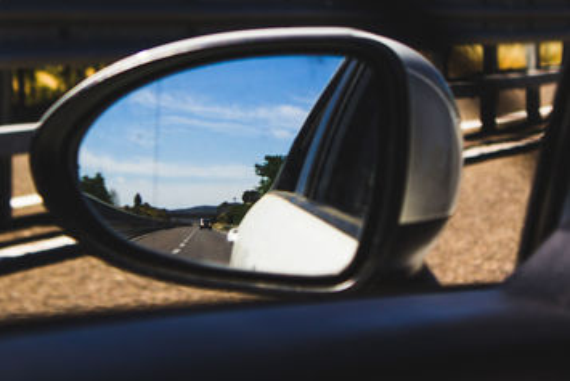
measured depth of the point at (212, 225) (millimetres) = 655
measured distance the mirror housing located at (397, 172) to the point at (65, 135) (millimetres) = 186
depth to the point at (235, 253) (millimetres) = 670
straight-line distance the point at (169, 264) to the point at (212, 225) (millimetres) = 47
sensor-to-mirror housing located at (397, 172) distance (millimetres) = 653
